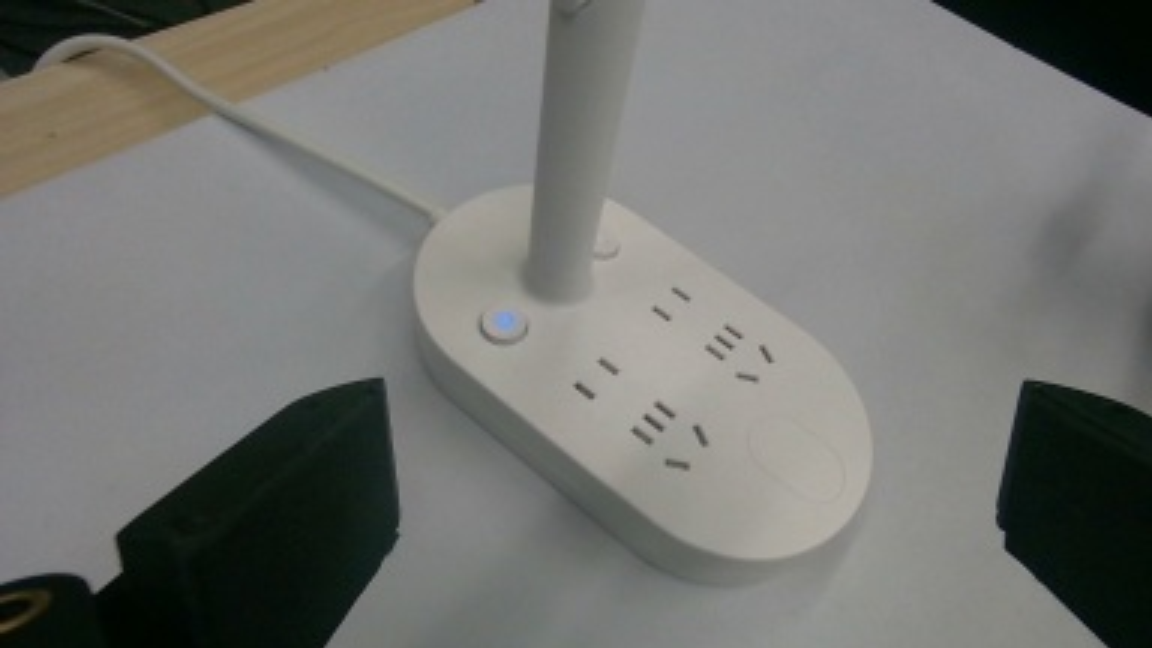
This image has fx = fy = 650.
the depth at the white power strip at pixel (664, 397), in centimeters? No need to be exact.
22 cm, roughly.
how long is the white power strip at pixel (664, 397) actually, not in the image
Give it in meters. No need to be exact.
Estimated 0.17 m.
